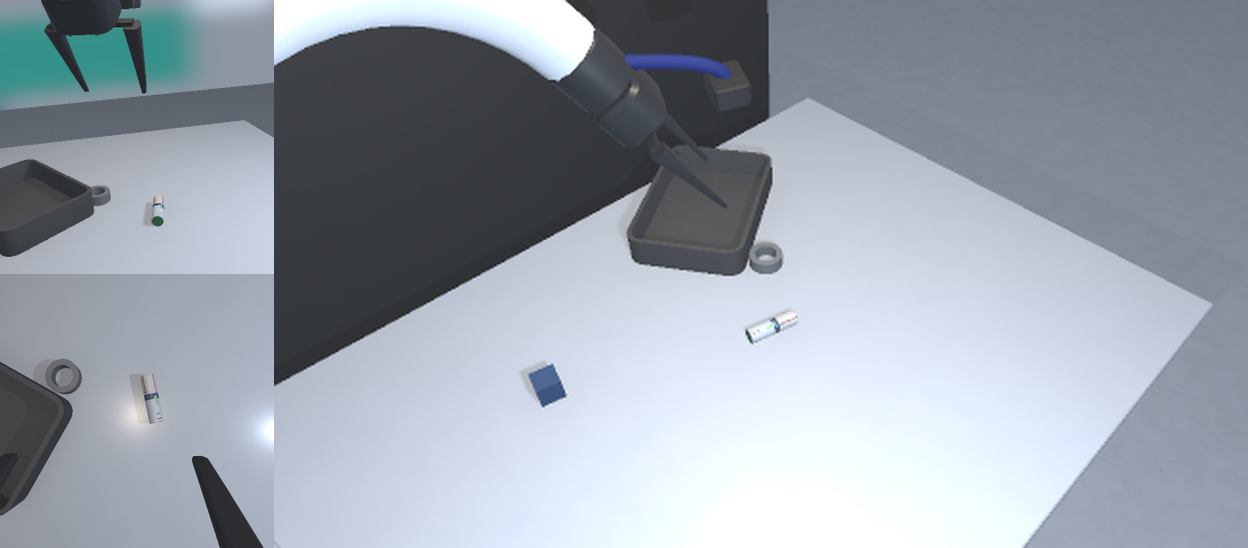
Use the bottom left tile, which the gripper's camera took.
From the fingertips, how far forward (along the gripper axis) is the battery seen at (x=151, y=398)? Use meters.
Around 0.205 meters
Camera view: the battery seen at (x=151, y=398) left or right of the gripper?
Right
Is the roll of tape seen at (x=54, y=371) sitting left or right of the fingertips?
Left
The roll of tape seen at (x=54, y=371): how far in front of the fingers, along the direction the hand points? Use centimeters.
Around 23.8 centimeters
